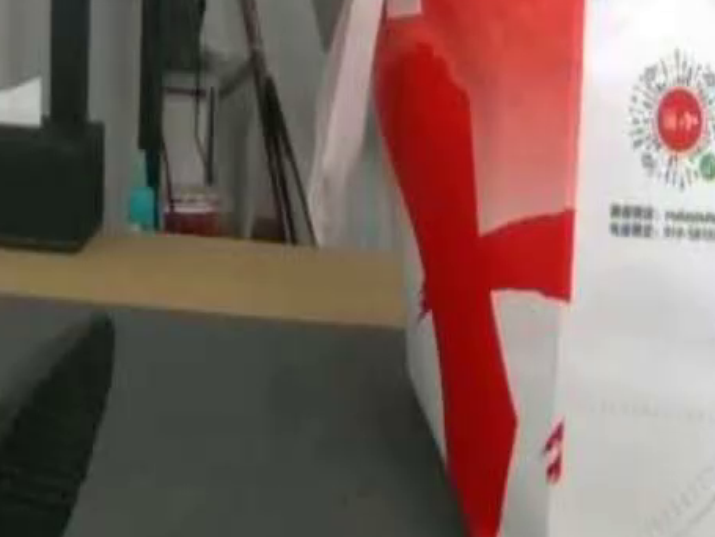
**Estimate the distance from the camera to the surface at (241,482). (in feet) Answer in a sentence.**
I'd estimate 1.5 feet.

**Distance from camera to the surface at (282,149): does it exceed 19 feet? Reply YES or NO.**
NO.

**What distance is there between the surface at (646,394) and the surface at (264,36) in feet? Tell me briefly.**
Around 9.1 feet.

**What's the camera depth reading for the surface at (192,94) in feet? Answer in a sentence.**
It's roughly 7.0 feet from the lens.

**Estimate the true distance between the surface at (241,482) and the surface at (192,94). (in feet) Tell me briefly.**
approx 5.8 feet

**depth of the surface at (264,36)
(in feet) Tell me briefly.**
Around 9.8 feet.

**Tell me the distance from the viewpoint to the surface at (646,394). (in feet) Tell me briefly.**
1.1 feet or so.

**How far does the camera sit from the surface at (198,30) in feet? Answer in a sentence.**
That's 7.1 feet.

